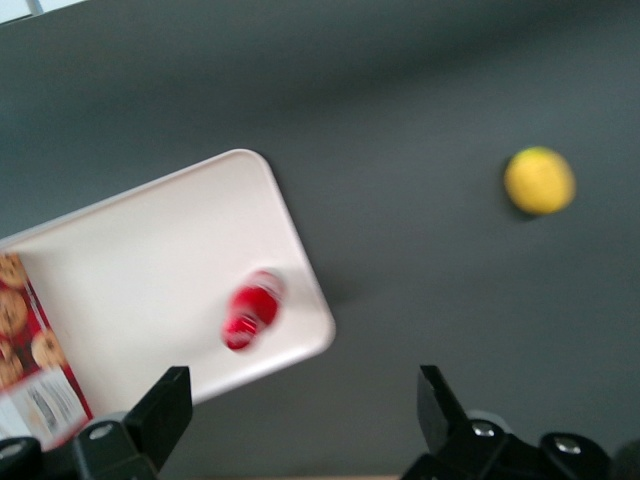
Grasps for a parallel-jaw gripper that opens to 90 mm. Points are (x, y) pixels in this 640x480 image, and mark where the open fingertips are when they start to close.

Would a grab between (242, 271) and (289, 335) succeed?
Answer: No

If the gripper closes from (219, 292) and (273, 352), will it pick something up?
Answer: Yes

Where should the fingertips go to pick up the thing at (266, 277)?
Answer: [[229, 290], [272, 347]]

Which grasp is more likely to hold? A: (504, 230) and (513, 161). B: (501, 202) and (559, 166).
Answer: B

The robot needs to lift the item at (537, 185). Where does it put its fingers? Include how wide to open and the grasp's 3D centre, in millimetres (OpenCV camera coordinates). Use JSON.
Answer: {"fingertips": [[527, 216], [533, 147]], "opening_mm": 86, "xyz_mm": [257, -73, 478]}

